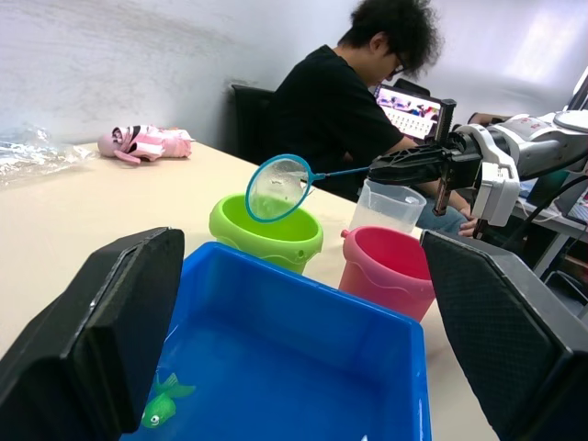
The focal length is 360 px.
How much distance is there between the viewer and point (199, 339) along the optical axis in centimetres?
31.0

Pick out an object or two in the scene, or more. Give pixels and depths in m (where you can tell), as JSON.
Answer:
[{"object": "person", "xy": [344, 102], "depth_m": 0.939}, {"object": "clear cup", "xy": [388, 205]}]

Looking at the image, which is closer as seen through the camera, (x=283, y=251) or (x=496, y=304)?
(x=496, y=304)

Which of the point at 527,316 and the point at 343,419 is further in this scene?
the point at 343,419

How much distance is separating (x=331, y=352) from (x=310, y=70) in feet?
2.666

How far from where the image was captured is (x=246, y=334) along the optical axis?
333 mm

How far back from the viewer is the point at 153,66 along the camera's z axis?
35.30 inches

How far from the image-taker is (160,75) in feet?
3.042

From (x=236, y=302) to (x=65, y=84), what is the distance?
0.651 meters

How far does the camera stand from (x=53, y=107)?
70.8 centimetres

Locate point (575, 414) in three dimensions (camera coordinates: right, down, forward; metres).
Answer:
(0.045, 0.031, 0.056)

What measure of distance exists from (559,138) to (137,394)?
422mm

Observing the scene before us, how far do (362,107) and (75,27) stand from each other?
655 mm

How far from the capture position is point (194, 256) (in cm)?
31.0

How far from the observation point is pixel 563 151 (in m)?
0.351

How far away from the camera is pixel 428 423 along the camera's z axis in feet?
0.686

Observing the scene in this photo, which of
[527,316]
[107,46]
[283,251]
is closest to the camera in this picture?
[527,316]

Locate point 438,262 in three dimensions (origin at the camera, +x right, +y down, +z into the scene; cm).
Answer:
(3.7, 1.1, 9.0)
